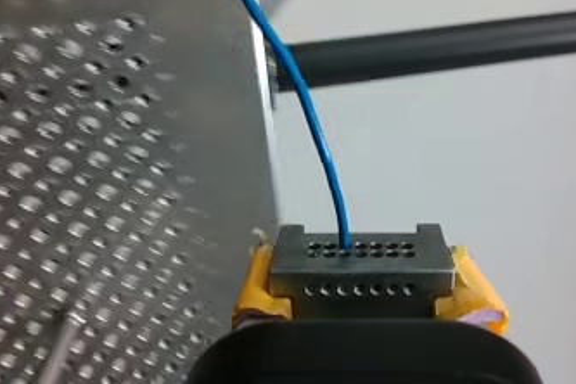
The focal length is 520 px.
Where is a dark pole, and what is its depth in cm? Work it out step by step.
Pixel: (353, 59)
Endpoints: (503, 21), (508, 59)
Apparent size = sqrt((508 - 503)^2 + (59 - 21)^2) = 38 px
Real size ≈ 2.5 cm
Distance = focal length * real size / apparent size = 520 * 2.5 / 38 = 34.2 cm
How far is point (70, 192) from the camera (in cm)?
29.0
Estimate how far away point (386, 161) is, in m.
1.017
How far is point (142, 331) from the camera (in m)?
0.334
